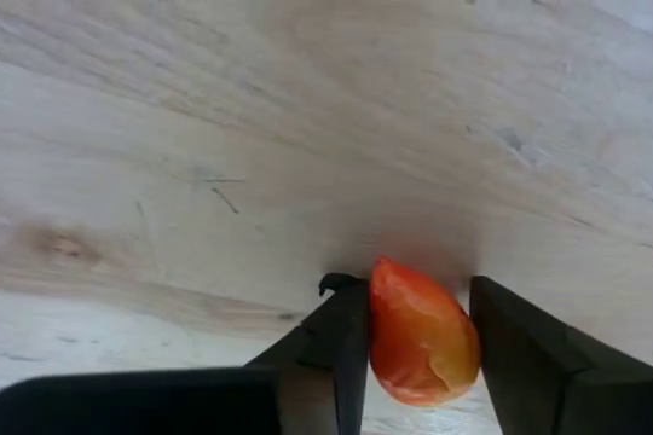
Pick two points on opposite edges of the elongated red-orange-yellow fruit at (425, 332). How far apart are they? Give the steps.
Real span ≈ 3.1 cm
Edges: (425, 276), (425, 405)
Apparent span = 405 - 276 = 129 px
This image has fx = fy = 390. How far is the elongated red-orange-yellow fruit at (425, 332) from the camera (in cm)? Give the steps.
Distance from the camera = focal length · real span / apparent span = 390 · 3.1 / 129 = 9.4 cm
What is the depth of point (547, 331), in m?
0.072
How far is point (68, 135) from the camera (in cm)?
8.0
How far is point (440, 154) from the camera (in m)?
0.090
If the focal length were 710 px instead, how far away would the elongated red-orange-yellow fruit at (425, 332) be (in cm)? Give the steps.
Distance from the camera = focal length · real span / apparent span = 710 · 3.1 / 129 = 17.1 cm
